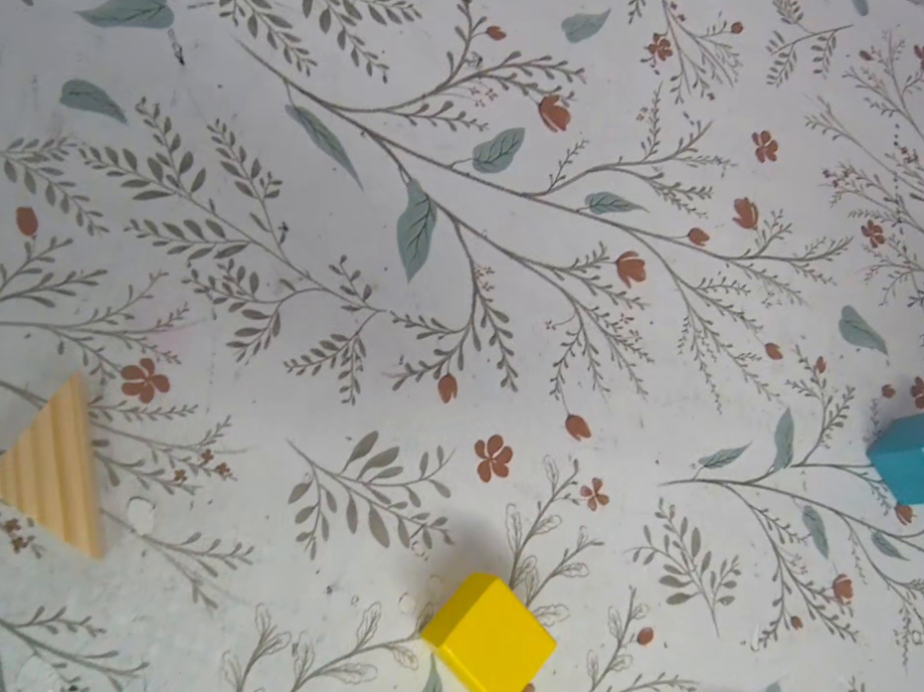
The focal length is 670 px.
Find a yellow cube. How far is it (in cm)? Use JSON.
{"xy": [487, 637], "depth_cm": 22.0}
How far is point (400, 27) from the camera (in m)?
0.289
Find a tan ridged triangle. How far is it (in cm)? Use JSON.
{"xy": [37, 480], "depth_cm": 20.3}
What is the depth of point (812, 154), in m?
0.351
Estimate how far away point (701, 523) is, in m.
0.288
